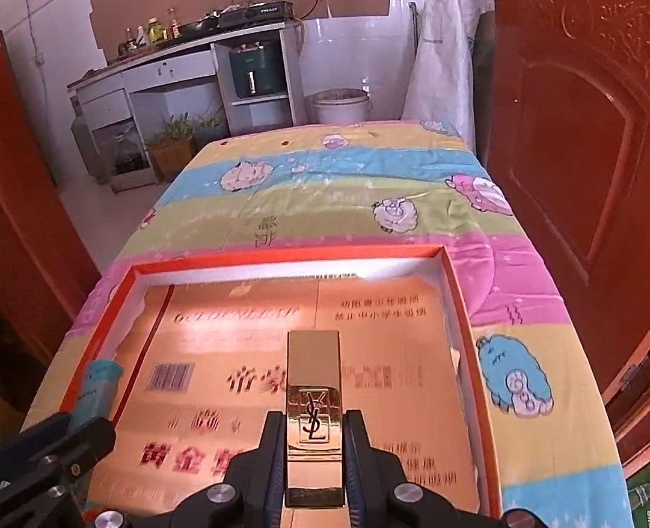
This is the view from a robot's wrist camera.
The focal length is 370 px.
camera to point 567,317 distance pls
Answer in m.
About 0.276m.
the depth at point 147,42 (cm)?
About 171.7cm.
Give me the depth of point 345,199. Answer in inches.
About 17.6in.
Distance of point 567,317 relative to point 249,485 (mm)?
About 310mm.
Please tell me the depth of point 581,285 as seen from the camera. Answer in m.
About 0.644m.
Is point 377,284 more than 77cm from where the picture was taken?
No.
